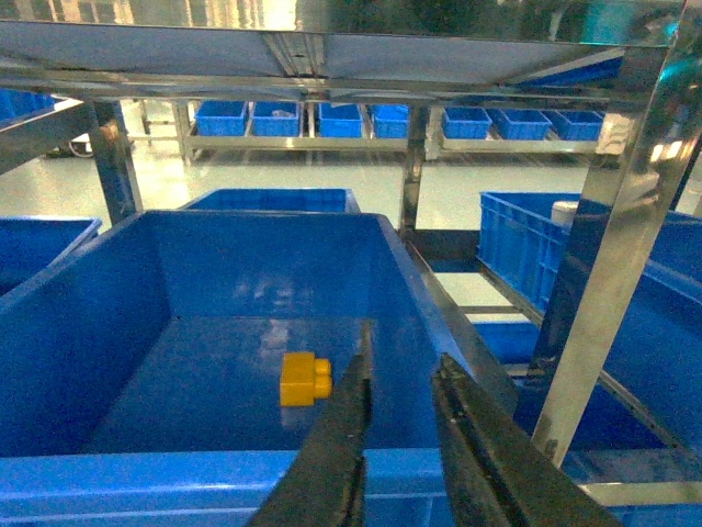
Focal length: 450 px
**Question:** Distance of the surface at column 160, row 361 from the lens, in mm?
**Answer:** approx. 574 mm

**Question:** Distance of the surface at column 511, row 214 from the lens, in mm?
**Answer:** approx. 903 mm

**Question:** Distance of the surface at column 278, row 371 from the lens, in mm?
**Answer:** approx. 563 mm

**Question:** Distance of the surface at column 145, row 482 from the lens, in mm?
**Answer:** approx. 192 mm

